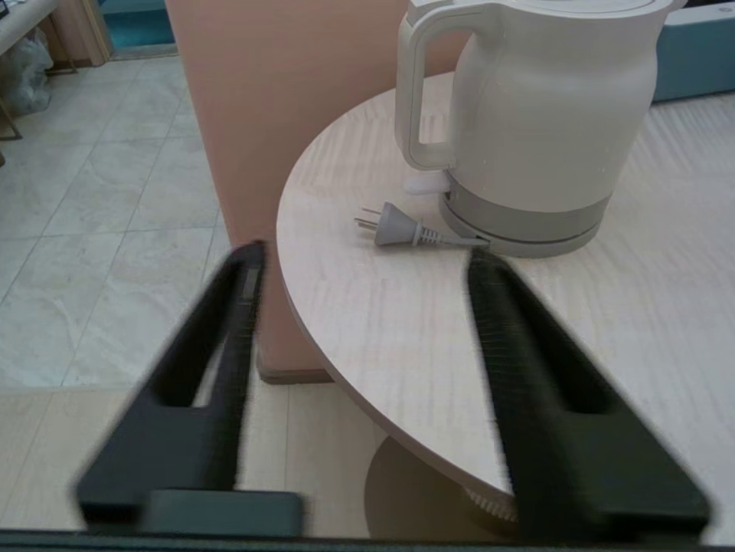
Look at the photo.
The kettle @ column 537, row 130 has a depth from the camera of 36.0 cm.
Out of the surface at column 106, row 71 and the surface at column 305, row 277, closest to the camera is the surface at column 305, row 277.
The surface at column 101, row 405 lies at roughly 115.9 cm from the camera.
